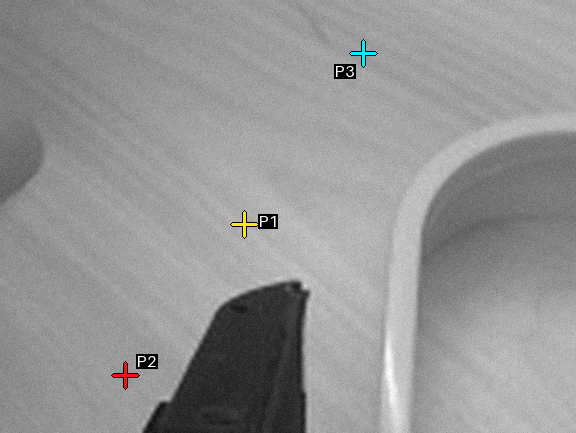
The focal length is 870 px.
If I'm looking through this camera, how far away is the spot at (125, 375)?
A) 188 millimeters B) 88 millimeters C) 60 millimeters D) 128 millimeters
A) 188 millimeters
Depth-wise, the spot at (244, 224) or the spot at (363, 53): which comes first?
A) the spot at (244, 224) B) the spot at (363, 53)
A) the spot at (244, 224)
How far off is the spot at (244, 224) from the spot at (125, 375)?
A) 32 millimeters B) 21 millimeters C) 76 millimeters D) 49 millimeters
D) 49 millimeters
